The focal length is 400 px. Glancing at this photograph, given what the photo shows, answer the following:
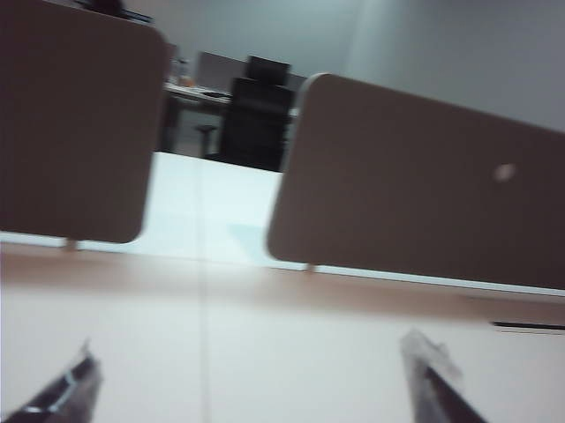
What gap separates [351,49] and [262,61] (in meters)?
1.511

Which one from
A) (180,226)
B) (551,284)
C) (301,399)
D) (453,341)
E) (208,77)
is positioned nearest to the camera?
(301,399)

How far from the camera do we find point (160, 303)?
55.3 cm

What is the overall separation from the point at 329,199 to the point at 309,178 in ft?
0.184

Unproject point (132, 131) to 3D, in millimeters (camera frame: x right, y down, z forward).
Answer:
(-222, -115, 569)

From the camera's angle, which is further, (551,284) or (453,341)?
(551,284)

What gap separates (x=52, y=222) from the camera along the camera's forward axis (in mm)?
591

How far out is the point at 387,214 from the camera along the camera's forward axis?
28.56 inches

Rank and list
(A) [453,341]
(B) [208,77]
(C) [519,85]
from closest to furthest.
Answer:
(A) [453,341] < (C) [519,85] < (B) [208,77]

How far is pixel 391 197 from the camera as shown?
713 millimetres

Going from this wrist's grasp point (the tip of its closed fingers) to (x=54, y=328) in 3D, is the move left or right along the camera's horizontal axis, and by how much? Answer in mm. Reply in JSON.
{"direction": "left", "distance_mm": 263}

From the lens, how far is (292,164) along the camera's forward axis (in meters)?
0.643

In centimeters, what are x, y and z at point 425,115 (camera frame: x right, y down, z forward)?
(22.5, -16.2, 66.5)

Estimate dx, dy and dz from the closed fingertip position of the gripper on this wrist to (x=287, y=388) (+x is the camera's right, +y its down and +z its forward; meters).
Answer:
(0.006, 0.163, 0.365)

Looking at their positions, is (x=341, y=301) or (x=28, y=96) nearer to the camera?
(x=28, y=96)

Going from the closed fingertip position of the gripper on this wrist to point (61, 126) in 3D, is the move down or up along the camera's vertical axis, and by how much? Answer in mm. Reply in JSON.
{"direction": "up", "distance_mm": 154}

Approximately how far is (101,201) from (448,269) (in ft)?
2.136

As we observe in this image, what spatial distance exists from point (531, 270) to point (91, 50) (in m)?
0.910

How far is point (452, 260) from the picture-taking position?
0.805 meters

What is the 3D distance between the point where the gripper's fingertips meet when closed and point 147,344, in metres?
0.428

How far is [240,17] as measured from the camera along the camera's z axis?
3648mm

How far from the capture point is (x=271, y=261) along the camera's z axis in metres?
0.753

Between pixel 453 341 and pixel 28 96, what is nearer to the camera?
pixel 28 96

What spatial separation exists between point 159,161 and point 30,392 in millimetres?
899

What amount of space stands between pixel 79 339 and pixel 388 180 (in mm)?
517

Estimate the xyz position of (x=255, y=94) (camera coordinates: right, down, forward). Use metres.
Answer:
(-0.243, -0.832, 2.824)

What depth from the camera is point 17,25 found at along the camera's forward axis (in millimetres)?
484
